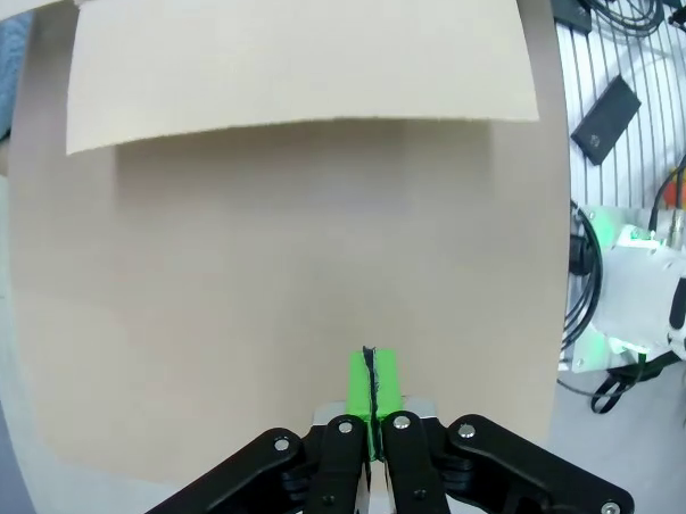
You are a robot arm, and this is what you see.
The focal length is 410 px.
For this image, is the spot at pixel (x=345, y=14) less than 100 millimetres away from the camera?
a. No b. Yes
a

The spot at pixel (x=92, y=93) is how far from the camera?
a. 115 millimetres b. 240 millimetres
b

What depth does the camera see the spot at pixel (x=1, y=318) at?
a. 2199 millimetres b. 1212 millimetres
b

